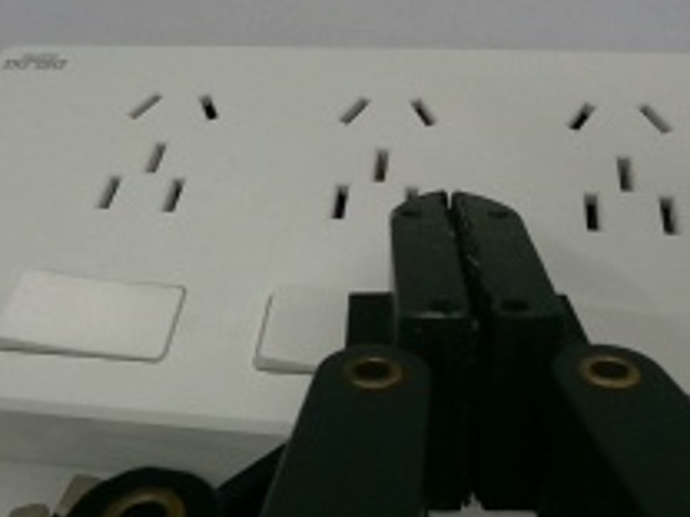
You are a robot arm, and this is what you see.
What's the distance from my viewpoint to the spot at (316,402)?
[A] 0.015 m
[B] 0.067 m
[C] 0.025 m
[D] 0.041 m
[B]
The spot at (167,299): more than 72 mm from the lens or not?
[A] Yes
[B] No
[A]
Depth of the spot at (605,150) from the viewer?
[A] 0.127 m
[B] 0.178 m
[A]
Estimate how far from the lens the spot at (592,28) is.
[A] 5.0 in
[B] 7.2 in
[B]
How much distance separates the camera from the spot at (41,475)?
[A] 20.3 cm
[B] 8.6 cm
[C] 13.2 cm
[C]
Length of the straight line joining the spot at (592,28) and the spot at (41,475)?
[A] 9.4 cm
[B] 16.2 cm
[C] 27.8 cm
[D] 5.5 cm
[B]
